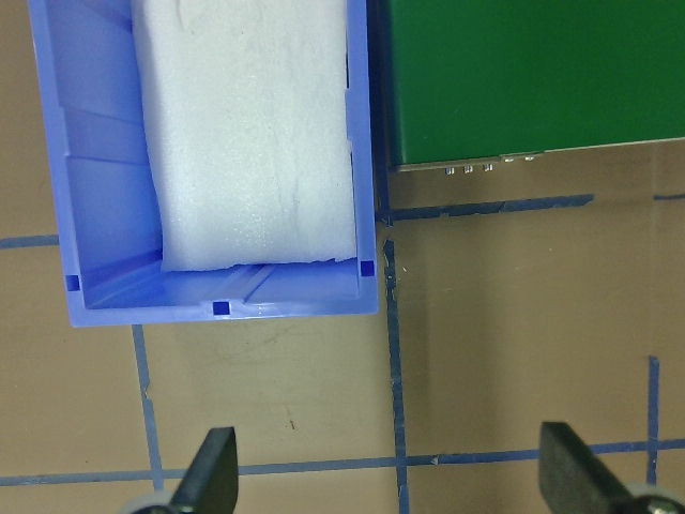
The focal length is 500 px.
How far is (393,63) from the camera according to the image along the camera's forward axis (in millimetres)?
359

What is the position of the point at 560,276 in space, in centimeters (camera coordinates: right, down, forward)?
(19.6, 1.6, 45.3)

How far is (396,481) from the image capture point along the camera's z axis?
0.487m

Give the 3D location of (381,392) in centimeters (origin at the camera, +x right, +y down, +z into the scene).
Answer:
(3.5, 12.7, 47.3)

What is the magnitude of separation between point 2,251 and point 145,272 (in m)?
0.170

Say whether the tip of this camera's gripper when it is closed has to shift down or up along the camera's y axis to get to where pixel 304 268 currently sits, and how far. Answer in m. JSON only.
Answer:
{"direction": "up", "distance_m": 0.050}

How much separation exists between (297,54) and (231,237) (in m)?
0.157

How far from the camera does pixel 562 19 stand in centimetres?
35.0

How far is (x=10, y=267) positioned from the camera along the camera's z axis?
463 millimetres

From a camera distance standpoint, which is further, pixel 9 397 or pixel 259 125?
pixel 9 397

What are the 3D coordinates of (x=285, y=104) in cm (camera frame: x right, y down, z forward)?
(-4.8, -12.4, 39.9)

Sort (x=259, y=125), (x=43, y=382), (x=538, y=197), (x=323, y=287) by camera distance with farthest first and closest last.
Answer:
(x=43, y=382) > (x=538, y=197) > (x=259, y=125) > (x=323, y=287)

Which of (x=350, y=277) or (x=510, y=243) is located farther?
(x=510, y=243)

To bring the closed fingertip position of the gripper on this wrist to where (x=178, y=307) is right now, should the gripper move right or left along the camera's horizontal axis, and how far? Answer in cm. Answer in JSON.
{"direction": "left", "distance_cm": 12.1}

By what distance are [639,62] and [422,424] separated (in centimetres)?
35.2

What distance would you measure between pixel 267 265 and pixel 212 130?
119 mm

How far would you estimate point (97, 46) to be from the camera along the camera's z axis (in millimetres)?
356

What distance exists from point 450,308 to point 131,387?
1.029 ft

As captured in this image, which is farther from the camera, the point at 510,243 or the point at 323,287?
the point at 510,243

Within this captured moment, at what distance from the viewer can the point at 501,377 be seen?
18.44 inches

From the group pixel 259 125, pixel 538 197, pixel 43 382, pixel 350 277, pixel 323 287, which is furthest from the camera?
pixel 43 382

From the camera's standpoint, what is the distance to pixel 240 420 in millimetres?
481

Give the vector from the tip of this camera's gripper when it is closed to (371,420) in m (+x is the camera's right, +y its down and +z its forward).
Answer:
(0.013, 0.098, 0.318)

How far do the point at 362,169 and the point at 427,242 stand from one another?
159mm

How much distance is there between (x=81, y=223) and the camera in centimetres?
32.6

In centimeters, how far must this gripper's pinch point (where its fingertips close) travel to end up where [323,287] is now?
19.7

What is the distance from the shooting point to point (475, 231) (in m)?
0.448
